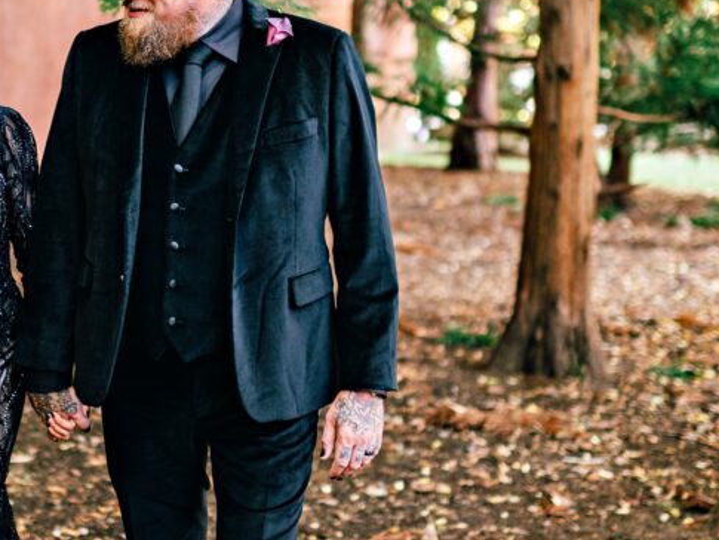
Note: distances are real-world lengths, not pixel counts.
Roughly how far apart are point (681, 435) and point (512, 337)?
3.76 ft

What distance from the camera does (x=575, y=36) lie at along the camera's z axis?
6.15 m

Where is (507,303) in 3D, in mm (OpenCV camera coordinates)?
(1005, 221, 8473)

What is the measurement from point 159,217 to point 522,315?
421cm

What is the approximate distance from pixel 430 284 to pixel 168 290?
21.9 feet

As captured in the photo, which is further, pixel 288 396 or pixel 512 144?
pixel 512 144

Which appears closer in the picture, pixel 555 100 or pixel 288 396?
pixel 288 396

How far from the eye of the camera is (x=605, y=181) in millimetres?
13009

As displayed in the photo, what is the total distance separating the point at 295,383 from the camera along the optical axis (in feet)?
8.36

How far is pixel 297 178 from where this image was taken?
2.50 m

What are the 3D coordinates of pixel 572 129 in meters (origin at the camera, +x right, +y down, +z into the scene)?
(1.08, -0.72, 6.23)

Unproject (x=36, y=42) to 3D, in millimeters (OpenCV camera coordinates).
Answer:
(-2965, -2088, 10733)

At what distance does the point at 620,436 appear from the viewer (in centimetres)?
569

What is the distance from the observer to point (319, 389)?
2623 millimetres

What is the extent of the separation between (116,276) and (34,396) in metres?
0.39

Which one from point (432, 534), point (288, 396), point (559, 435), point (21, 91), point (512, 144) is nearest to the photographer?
point (288, 396)

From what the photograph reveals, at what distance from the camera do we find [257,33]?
2543 mm

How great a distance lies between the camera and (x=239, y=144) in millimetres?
2466

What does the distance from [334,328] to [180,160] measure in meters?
0.51

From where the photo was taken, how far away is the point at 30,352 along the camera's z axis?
263 cm

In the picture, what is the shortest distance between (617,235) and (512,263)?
75.1 inches

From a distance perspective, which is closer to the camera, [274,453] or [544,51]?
[274,453]

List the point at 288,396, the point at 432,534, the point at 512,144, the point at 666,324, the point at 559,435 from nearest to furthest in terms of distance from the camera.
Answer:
the point at 288,396
the point at 432,534
the point at 559,435
the point at 666,324
the point at 512,144
